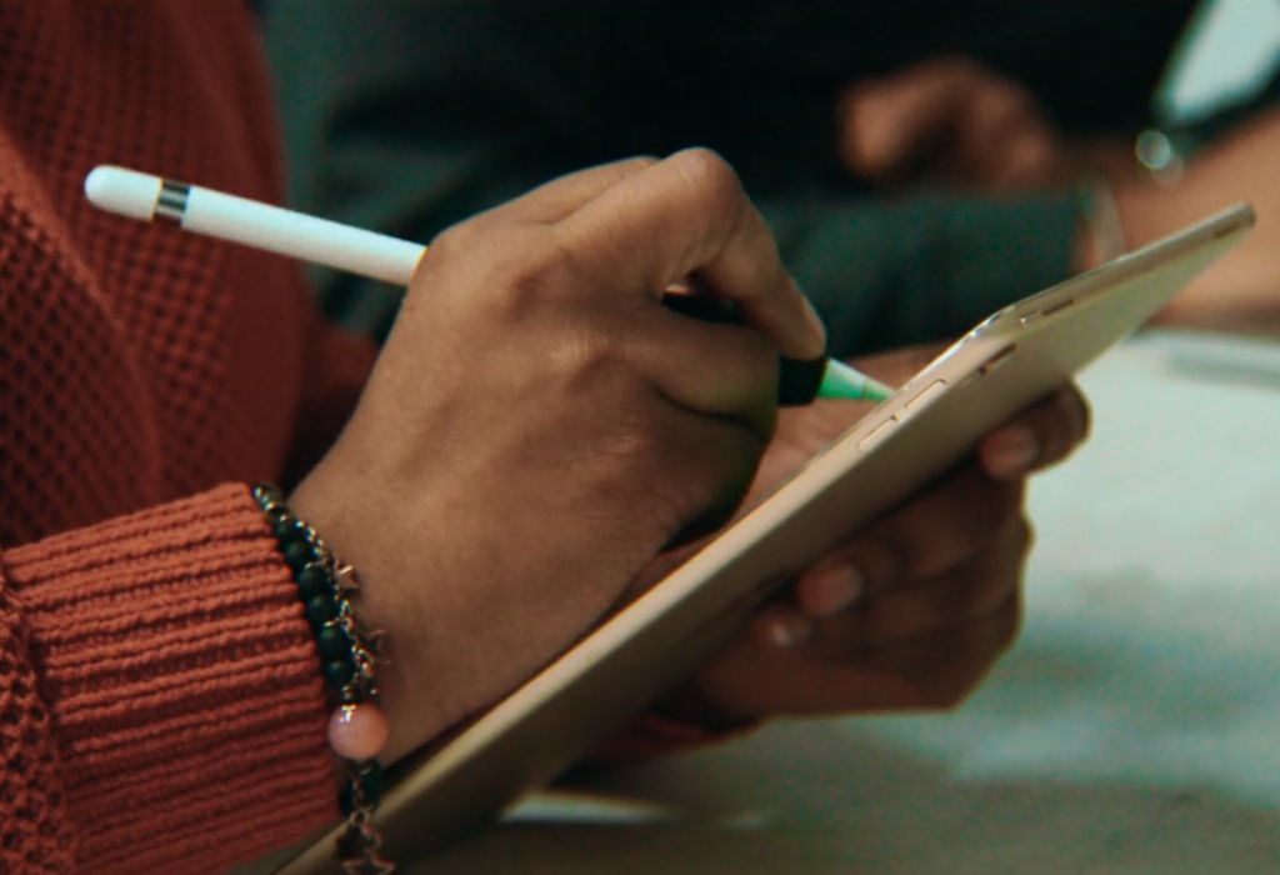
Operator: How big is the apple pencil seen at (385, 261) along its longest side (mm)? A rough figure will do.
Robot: ~168 mm
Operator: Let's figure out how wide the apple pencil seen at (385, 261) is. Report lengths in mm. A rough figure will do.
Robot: ~8 mm
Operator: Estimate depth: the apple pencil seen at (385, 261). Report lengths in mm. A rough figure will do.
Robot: ~408 mm
